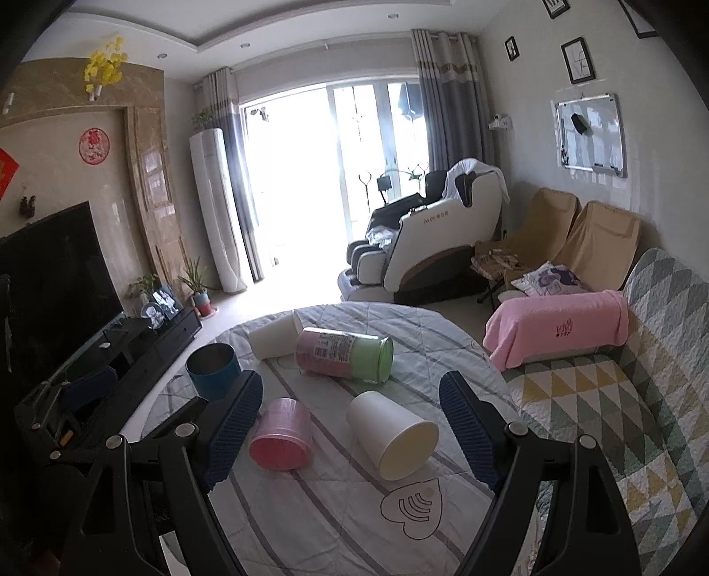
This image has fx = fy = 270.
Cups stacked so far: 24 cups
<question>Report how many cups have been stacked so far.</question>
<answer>24 cups have been stacked so far.</answer>
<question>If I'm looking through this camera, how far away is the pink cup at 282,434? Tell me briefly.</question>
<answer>Depth: 0.232 m.</answer>
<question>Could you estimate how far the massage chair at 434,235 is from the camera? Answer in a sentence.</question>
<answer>That's 1.647 m.</answer>
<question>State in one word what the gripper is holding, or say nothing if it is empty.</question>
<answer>Nothing</answer>
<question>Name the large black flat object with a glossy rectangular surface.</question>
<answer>A television</answer>
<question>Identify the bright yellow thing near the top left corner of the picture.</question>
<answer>Yellow flowers</answer>
